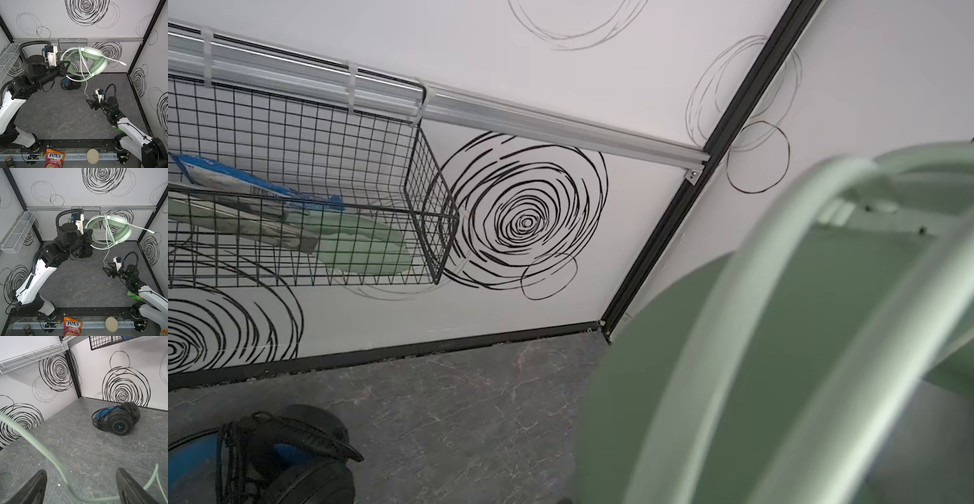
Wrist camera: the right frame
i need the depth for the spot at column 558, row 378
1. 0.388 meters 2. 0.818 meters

2

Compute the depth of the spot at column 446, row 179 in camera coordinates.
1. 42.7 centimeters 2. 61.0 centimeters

2

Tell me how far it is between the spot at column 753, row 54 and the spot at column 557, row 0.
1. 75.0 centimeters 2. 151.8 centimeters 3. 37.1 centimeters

3

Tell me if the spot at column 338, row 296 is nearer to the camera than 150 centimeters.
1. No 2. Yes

2

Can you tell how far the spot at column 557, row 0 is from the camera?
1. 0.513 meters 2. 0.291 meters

1

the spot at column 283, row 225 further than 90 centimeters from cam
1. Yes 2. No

2

